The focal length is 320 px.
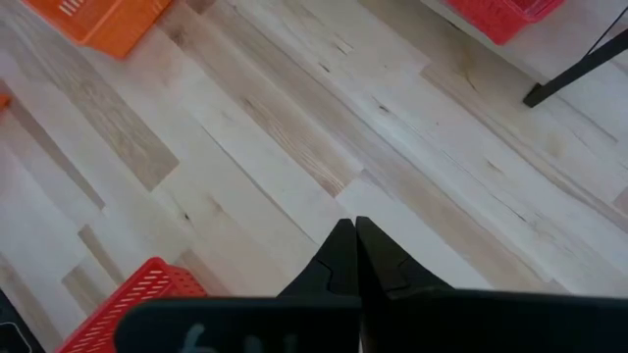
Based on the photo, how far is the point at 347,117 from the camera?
332 millimetres

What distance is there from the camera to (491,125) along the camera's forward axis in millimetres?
314

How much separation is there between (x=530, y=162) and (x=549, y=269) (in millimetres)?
100

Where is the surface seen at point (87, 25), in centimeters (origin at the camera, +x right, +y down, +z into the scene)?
(-27.9, -18.2, 37.9)

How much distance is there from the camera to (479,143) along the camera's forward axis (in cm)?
31.3

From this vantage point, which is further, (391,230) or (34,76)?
(34,76)

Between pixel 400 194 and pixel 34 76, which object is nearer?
pixel 400 194

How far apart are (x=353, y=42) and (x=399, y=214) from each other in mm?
190

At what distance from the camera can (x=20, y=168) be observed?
0.365 m

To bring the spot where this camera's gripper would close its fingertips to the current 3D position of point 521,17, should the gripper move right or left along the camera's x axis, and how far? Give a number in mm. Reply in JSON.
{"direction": "right", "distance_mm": 134}

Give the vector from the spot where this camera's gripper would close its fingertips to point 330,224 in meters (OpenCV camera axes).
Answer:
(0.000, 0.028, 0.207)

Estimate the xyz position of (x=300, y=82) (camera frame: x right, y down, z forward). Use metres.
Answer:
(-0.020, -0.102, 0.344)

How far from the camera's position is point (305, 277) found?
0.065 m

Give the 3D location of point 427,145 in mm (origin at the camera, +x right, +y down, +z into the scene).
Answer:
(108, -32, 318)

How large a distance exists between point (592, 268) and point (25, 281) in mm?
569

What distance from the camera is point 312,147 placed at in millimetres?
331

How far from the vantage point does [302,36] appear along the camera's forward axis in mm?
352

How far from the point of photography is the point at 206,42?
1.195 ft

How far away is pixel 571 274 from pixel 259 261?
0.290m

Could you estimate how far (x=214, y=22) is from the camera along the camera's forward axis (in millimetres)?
368

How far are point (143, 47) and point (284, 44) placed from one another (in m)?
0.169

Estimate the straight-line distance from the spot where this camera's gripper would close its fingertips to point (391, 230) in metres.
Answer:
0.211

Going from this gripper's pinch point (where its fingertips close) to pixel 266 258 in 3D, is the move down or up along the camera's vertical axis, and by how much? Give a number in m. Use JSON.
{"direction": "down", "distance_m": 0.062}

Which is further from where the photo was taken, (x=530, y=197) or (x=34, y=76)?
(x=34, y=76)
